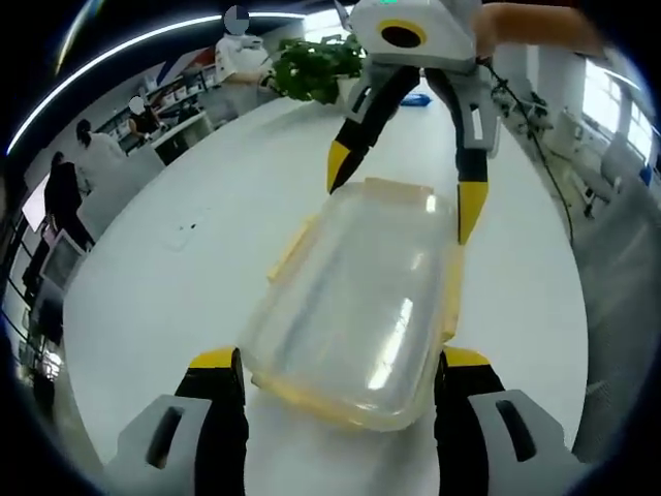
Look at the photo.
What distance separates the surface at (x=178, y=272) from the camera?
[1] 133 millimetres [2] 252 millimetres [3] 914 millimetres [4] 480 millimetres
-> 2
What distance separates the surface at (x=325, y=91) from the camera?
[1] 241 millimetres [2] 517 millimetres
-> 2
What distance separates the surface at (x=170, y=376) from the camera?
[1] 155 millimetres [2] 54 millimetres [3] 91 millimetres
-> 1
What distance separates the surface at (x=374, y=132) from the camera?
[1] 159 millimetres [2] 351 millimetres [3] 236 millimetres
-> 1
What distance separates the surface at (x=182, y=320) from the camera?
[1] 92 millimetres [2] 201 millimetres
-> 2
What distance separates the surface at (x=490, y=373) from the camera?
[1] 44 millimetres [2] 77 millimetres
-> 2
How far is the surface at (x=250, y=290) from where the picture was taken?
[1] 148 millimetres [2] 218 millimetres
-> 2
